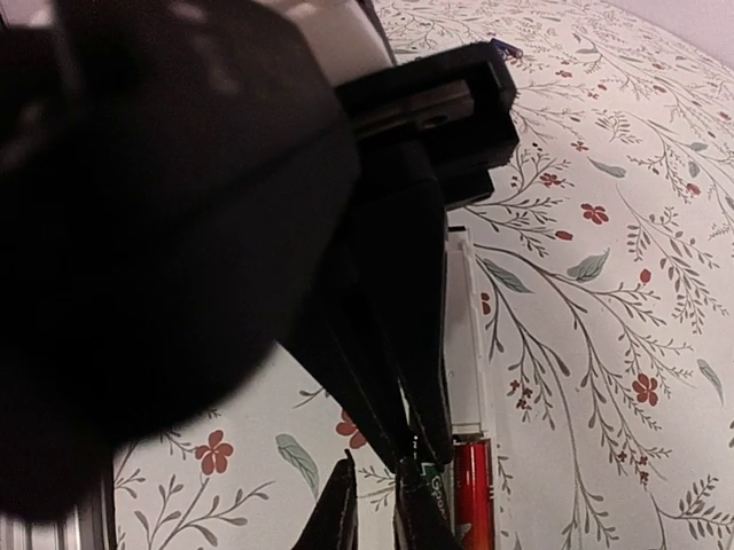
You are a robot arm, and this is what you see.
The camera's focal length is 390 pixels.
How far back from the lens is the spot at pixel (541, 93)?
11.2 inches.
Range to the spot at pixel (408, 33)?
16.0 inches.
Which sits closer to the camera, the spot at pixel (410, 23) or the spot at pixel (323, 315), in this frame?
The spot at pixel (323, 315).
What is the distance between the camera and the spot at pixel (588, 70)?
12.2 inches.
How far off is the spot at pixel (446, 166) from whoever took this picture?
3.9 inches.
